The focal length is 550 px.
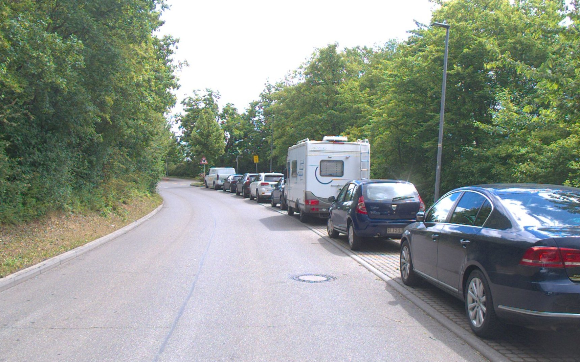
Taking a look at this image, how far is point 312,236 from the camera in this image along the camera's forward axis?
1550 cm

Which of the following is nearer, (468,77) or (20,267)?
(20,267)

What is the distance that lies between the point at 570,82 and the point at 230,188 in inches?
1427

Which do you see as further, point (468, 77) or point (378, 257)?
point (468, 77)

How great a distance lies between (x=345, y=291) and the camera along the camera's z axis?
7779 mm

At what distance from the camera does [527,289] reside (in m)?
4.73

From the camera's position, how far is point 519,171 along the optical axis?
14665mm

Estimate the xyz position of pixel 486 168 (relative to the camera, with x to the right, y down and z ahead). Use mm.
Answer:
(6201, -362, 17314)

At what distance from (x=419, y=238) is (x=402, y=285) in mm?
864

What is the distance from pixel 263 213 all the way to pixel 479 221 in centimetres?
1946

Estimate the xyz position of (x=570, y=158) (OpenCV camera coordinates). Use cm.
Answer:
(688, -53, 1345)

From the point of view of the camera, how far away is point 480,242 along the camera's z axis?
5.55 meters

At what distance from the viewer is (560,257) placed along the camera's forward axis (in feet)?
15.0

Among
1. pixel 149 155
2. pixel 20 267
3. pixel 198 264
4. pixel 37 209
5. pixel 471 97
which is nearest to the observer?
pixel 20 267

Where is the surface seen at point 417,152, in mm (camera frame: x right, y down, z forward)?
(5903, -1233, 25335)

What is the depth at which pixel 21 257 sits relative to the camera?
925 cm

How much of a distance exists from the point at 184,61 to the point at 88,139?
8.13 m

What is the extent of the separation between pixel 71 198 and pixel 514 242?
45.7 feet

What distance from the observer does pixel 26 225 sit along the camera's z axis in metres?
12.0

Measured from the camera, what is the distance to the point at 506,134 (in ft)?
60.8

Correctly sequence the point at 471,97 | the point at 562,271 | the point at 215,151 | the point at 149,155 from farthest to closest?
the point at 215,151, the point at 149,155, the point at 471,97, the point at 562,271

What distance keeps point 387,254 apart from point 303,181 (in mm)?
7793

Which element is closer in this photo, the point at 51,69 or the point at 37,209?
the point at 51,69
